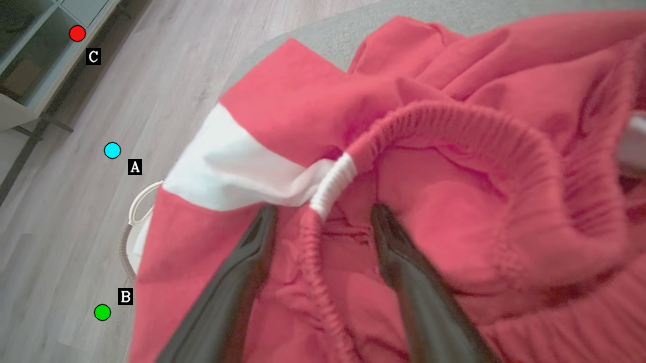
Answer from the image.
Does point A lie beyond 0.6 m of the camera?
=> Yes
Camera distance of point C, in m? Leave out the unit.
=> 1.224
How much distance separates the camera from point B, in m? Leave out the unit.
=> 0.701
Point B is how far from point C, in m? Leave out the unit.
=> 1.464
